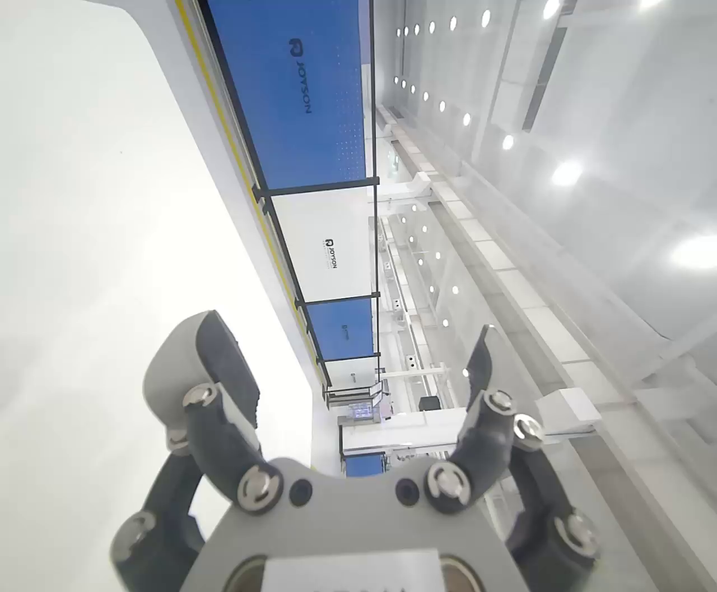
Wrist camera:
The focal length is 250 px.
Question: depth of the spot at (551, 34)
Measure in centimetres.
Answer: 272.3

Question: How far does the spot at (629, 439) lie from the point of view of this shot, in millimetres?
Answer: 2415

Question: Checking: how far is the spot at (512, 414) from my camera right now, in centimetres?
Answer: 7.4

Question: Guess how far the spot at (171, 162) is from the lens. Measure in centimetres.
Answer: 26.1

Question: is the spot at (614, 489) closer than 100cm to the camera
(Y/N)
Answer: N

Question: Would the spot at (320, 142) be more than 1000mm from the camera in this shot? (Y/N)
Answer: Y

